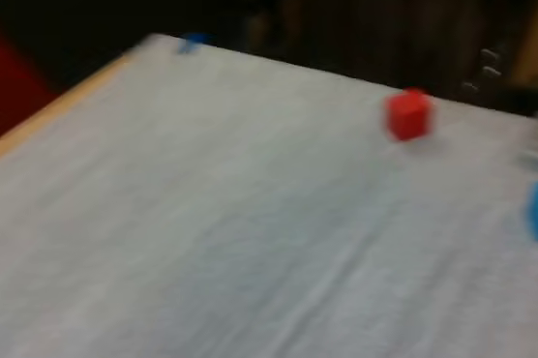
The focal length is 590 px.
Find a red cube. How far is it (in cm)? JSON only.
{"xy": [406, 115], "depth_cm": 54.5}
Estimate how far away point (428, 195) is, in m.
0.516
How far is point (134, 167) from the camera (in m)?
0.569
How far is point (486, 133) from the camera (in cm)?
56.5
